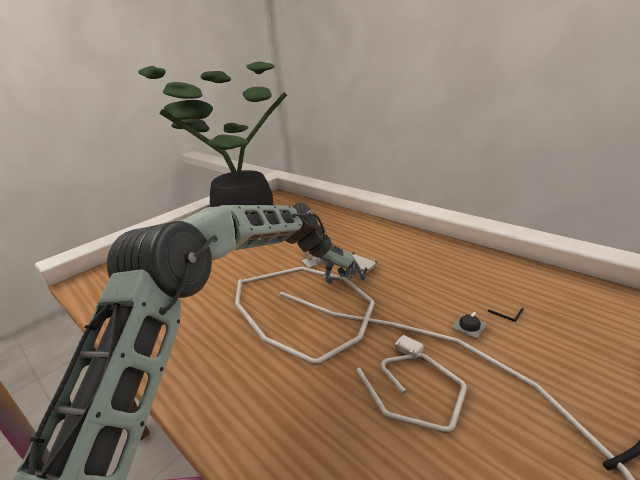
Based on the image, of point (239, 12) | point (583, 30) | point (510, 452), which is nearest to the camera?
point (510, 452)

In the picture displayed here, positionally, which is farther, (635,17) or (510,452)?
(635,17)

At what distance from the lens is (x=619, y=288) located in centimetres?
91.7

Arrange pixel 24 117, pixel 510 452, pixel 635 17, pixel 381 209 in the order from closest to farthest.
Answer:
pixel 510 452 → pixel 381 209 → pixel 635 17 → pixel 24 117

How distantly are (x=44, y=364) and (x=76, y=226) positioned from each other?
0.774 metres

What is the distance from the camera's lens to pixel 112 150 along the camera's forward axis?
2.237 meters

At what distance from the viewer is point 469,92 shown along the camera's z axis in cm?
205.0

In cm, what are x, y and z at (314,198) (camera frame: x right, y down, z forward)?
(-2.3, -17.3, 156.4)

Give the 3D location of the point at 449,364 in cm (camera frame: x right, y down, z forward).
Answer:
(26.0, 25.0, 75.4)

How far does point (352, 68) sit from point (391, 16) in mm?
404

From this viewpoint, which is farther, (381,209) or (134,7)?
(134,7)

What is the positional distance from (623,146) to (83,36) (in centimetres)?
271.7

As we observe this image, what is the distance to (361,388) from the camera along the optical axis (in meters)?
0.721

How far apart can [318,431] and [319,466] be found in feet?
0.197

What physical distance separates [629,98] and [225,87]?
231.3cm

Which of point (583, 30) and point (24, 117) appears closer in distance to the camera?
point (583, 30)

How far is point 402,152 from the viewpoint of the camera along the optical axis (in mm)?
2486

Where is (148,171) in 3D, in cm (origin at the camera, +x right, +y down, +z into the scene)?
(-110.9, -44.3, 242.8)

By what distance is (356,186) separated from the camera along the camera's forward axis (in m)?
2.881

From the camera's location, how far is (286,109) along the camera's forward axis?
10.033ft

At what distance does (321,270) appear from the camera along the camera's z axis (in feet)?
3.589

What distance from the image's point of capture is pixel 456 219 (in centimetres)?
117.9

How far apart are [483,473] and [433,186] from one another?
2.050m
